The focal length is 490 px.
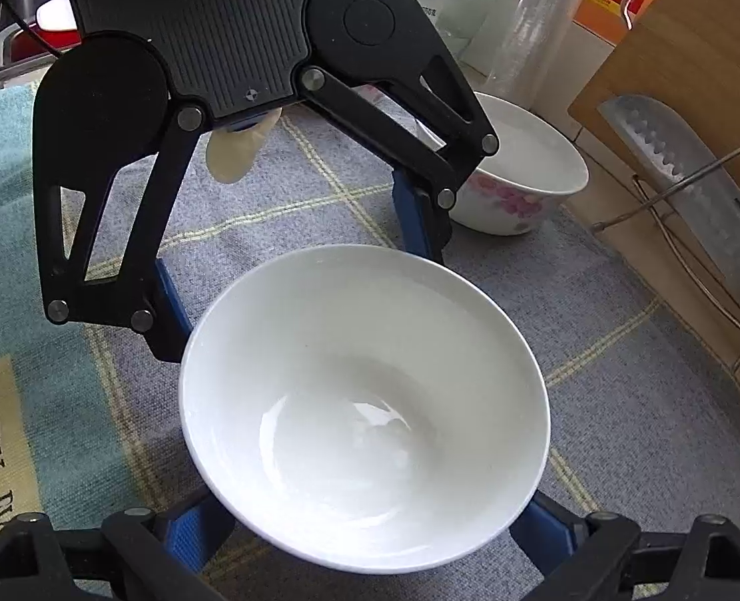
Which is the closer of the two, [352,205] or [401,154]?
[401,154]

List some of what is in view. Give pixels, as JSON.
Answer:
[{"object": "flowered bowl", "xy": [514, 182]}]

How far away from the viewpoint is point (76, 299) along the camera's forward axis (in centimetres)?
12.9

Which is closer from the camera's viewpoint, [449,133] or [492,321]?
[492,321]

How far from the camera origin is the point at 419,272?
0.160 m

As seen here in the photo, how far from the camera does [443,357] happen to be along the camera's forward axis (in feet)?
0.512

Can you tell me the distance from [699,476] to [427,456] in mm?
183

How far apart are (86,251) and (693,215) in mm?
338

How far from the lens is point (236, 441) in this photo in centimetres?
12.5

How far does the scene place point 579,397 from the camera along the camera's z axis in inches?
9.12

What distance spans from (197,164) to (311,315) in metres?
0.170

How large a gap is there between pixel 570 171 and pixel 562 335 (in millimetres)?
106

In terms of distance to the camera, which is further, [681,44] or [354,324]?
[681,44]

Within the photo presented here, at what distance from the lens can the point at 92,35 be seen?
0.111 m

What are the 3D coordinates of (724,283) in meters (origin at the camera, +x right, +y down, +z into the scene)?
(0.250, -0.021, 0.291)

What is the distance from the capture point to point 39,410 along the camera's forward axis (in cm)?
16.5

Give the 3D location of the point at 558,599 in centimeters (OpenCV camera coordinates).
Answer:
(2.6, 4.0, 5.6)

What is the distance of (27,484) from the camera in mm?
144
